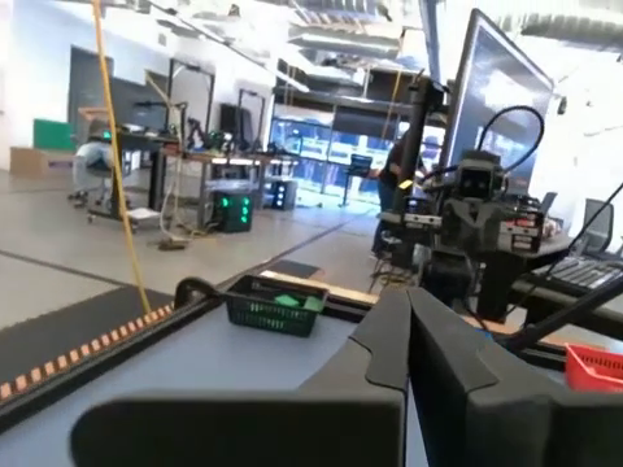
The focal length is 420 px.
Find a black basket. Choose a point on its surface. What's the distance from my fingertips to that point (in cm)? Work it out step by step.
Where the fingertips would meet: at (403, 311), depth: about 11.0 cm
Black basket: at (255, 311), depth: about 64.6 cm
Forward = object depth - fingertip depth = 64.6 - 11.0 = 53.6 cm
Right of the fingertips: about -17.8 cm
Down from the fingertips: about 9.5 cm
Straight-line distance = sqrt(forward^2 + right^2 + down^2) = sqrt(53.6^2 + (-17.8)^2 + 9.5^2) = 57.3 cm
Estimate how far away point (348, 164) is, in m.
5.729
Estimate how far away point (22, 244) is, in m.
3.297
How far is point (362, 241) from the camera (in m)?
5.327
